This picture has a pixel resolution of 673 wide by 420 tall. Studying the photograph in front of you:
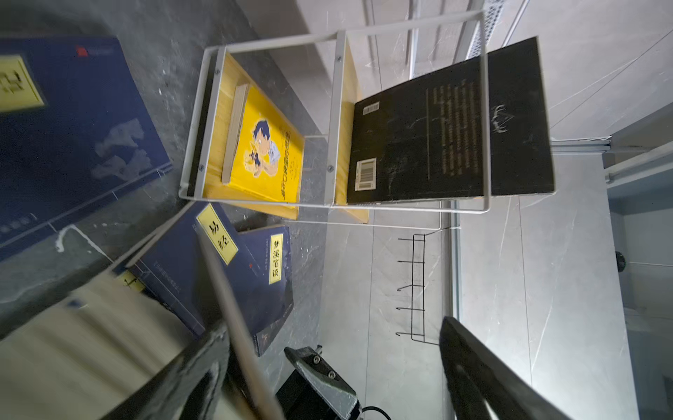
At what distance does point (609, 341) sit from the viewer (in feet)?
2.322

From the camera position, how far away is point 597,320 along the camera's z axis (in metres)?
0.723

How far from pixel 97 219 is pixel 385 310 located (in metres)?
0.850

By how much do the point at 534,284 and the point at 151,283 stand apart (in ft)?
3.333

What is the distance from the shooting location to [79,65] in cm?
19.7

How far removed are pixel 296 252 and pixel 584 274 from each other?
2.994ft

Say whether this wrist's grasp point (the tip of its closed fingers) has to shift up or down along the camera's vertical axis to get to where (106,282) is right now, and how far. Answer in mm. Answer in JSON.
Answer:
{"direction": "down", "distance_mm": 22}

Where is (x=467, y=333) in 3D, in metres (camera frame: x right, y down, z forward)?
(0.048, 0.045, 0.085)

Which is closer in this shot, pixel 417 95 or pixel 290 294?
pixel 417 95

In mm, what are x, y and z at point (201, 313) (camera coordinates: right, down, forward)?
(-180, 143, 315)

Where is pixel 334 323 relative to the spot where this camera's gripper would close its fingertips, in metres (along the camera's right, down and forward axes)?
(-0.006, 0.399, 0.819)

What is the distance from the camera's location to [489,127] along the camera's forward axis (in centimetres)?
23.3

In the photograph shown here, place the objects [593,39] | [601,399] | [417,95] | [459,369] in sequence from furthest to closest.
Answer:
[601,399], [593,39], [417,95], [459,369]

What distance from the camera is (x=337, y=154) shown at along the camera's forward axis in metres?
0.265

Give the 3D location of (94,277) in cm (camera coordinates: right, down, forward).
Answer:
(-22.5, 6.9, 21.9)

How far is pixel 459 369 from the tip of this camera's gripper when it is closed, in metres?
0.045

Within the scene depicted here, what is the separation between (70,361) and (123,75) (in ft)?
0.779

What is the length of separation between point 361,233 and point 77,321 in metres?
0.824

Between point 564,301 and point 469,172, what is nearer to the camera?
point 469,172

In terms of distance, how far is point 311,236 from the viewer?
2.549ft

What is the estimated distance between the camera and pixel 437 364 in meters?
0.795

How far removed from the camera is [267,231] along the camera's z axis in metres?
0.450

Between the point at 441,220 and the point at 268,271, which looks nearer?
the point at 268,271

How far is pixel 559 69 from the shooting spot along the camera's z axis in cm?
51.4

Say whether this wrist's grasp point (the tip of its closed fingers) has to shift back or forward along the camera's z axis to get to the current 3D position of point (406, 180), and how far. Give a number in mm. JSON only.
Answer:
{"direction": "forward", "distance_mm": 180}

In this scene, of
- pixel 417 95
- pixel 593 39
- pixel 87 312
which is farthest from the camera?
pixel 593 39
